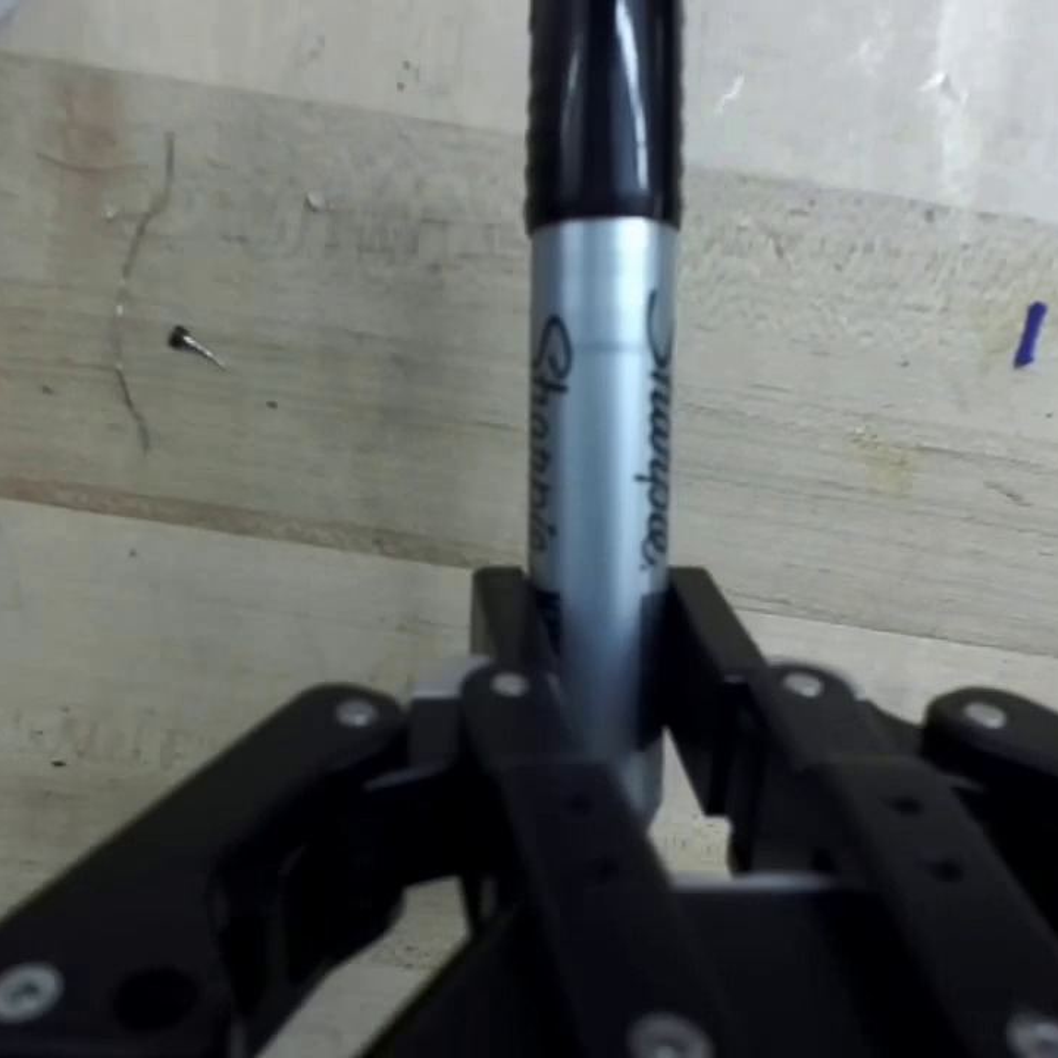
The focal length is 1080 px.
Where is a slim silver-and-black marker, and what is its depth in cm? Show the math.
Location: (581, 254)
Opposite edges: (530, 405), (668, 408)
Size in the image = sqrt((668 - 530)**2 + (408 - 405)**2) = 138 px
Real size ~ 2.0 cm
Distance = focal length * real size / size in the image = 1080 * 2.0 / 138 = 15.7 cm
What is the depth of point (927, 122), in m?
0.228
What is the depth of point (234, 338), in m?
0.229
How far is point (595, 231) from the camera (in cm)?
14.9
